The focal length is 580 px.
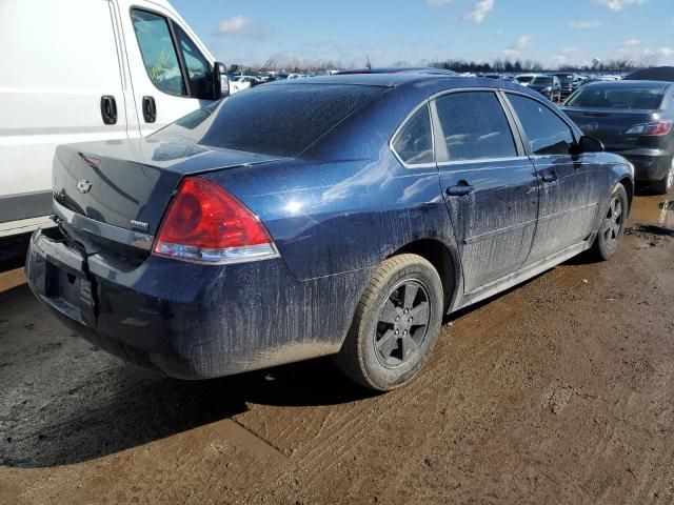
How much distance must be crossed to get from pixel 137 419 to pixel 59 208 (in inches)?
45.1

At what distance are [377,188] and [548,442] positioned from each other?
1.42 metres

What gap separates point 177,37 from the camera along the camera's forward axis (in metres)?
5.63

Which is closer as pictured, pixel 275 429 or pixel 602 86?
pixel 275 429

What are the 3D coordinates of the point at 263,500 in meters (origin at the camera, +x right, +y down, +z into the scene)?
(-0.29, 0.99, 2.31)

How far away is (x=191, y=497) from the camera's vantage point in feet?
7.63

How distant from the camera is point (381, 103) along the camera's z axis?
299 centimetres

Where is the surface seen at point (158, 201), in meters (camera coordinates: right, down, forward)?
(-0.72, -0.21, 2.35)

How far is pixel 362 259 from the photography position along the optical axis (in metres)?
2.69

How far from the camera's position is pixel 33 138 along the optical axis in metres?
4.48

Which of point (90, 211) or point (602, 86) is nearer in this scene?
point (90, 211)

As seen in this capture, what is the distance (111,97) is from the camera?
496 centimetres

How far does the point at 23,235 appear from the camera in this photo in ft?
17.0

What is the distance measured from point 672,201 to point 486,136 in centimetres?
613

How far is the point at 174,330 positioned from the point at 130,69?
142 inches

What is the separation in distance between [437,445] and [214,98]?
4.57 meters

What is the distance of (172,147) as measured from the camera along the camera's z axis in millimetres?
2877

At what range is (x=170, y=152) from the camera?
275 centimetres

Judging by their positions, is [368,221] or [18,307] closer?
[368,221]

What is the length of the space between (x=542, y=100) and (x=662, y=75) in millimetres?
17665

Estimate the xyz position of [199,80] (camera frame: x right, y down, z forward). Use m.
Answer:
(-1.41, -1.76, 5.93)

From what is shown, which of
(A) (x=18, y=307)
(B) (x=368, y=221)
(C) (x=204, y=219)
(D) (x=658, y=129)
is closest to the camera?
(C) (x=204, y=219)

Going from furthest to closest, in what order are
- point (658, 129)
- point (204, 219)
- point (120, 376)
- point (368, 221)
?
1. point (658, 129)
2. point (120, 376)
3. point (368, 221)
4. point (204, 219)
